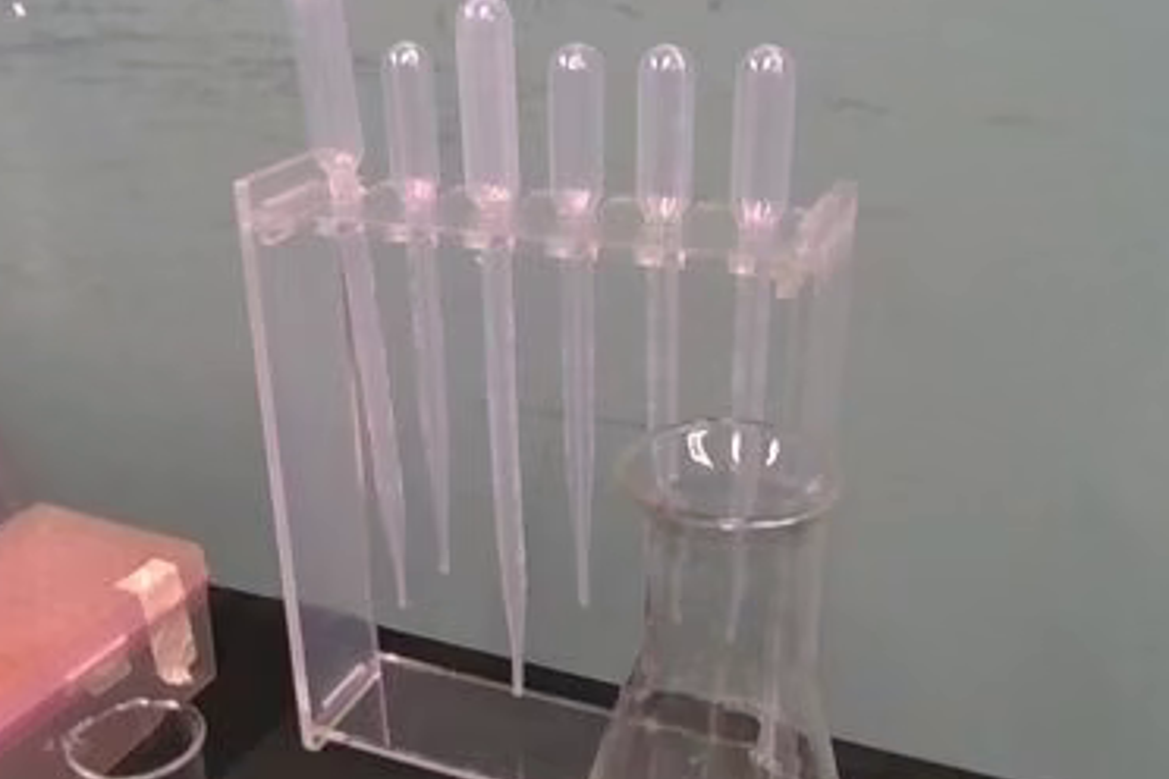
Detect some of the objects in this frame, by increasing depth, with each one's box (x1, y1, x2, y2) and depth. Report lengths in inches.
plastic transfer pipette: [729, 44, 795, 421], 11.0 in
plastic transfer pipette: [635, 44, 694, 430], 11.8 in
plastic transfer pipette: [547, 44, 603, 606], 11.8 in
plastic transfer pipette: [383, 41, 449, 575], 13.0 in

